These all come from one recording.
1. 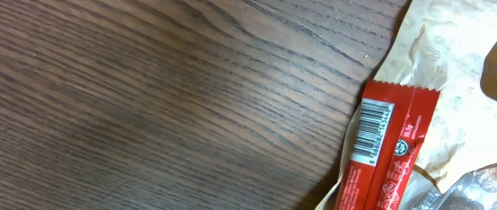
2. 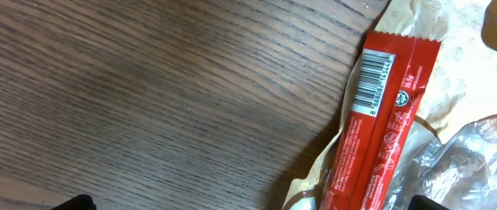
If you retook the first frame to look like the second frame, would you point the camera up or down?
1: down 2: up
1
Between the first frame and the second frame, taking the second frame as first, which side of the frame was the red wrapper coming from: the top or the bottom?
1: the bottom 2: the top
2
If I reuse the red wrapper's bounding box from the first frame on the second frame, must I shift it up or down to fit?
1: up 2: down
1
